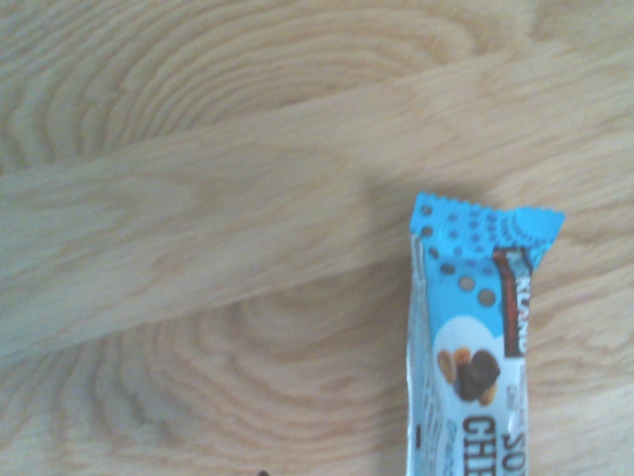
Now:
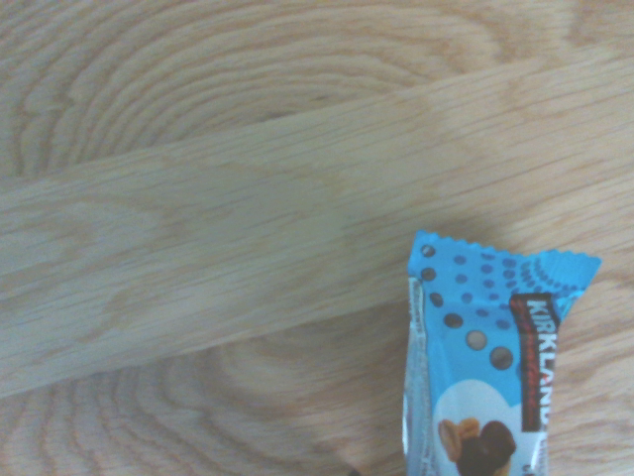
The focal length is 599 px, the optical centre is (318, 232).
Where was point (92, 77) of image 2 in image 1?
[140, 74]
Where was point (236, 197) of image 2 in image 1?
[262, 172]
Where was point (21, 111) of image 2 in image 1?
[80, 103]
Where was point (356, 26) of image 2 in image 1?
[360, 28]
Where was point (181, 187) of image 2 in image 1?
[217, 164]
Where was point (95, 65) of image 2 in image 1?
[143, 64]
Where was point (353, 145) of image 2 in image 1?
[359, 127]
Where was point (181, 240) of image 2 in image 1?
[217, 208]
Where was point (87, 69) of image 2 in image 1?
[136, 67]
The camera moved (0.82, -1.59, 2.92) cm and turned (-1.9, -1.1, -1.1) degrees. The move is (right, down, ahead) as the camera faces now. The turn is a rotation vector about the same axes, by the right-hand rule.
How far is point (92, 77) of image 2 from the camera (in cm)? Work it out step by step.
Match in image 1: (140, 74)
Lens distortion: small
Corrected for the turn = (140, 74) rotated by (1.9, 1.1, 1.1) degrees = (154, 50)
Shift in x = 154 - 92 = 62 px
Pixels from centre = 154 - 318 = -164 px
Depth = (focal length * move right - pixels from centre * move ahead) / shift = (599 * 0.82 - (-164) * 2.92) / 62 = (491.18 - (-478.88)) / 62 = 970.06 / 62 = 15.6 cm
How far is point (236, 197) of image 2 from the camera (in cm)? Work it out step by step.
Match in image 1: (262, 172)
Lens distortion: small
Corrected for the turn = (262, 172) rotated by (1.9, 1.1, 1.1) degrees = (275, 151)
Shift in y = 151 - 197 = -46 px
Pixels from centre = 151 - 232 = -81 px
Depth = (focal length * move down - pixels from centre * move ahead) / shift = (599 * (-1.59) - (-81) * 2.92) / (-46) = (-952.41 - (-236.52)) / (-46) = -715.89 / (-46) = 15.6 cm
